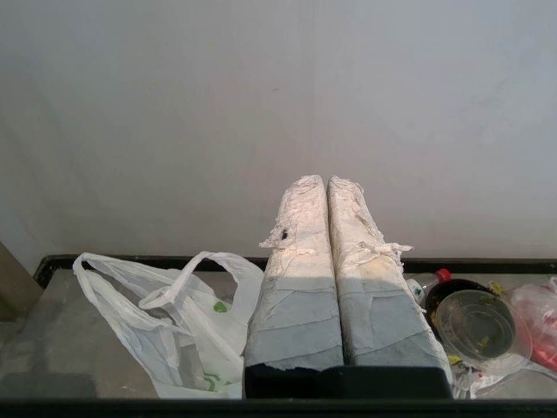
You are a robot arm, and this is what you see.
The estimated depth of the bowl at (x=470, y=324) from the camera is 700mm.
The estimated depth of the spot at pixel (x=245, y=238) from the camera is 846mm.
The estimated depth of the spot at pixel (x=140, y=235) from the camera is 858mm.
The estimated depth of the spot at pixel (x=248, y=40) from the camera is 541mm.
The estimated depth of the spot at pixel (x=405, y=202) from the camera is 743mm.
The estimated depth of the spot at pixel (x=272, y=137) from the camera is 654mm.
From the viewpoint of this photo, the spot at pixel (x=230, y=167) is 706mm away.
